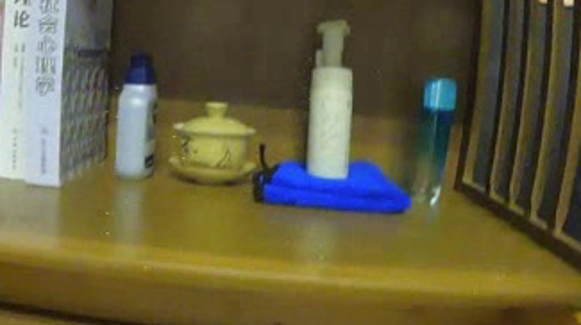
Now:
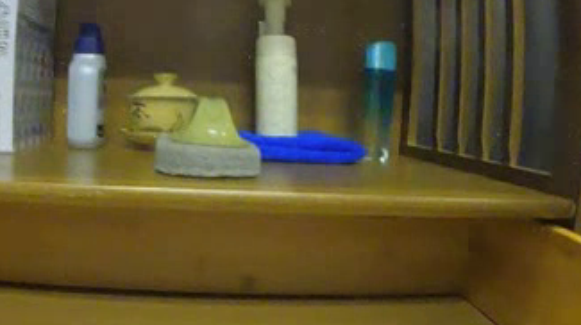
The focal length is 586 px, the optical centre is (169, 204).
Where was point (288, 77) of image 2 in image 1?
[343, 112]
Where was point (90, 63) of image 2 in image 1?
[140, 94]
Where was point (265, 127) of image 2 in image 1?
[315, 165]
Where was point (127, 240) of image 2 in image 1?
[163, 283]
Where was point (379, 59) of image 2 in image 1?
[438, 98]
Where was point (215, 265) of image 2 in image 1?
[246, 311]
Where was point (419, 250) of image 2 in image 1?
[450, 309]
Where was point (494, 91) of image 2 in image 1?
[550, 147]
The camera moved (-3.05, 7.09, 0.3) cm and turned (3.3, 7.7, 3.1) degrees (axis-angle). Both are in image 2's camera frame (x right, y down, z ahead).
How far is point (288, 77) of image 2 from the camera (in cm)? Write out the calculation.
Same point in image 1: (343, 112)
Lens distortion: too large to triangulate
Depth by eye ≈ 59.2 cm
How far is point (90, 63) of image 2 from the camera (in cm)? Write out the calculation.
Same point in image 1: (140, 94)
Lens distortion: too large to triangulate
Depth by eye ≈ 54.7 cm
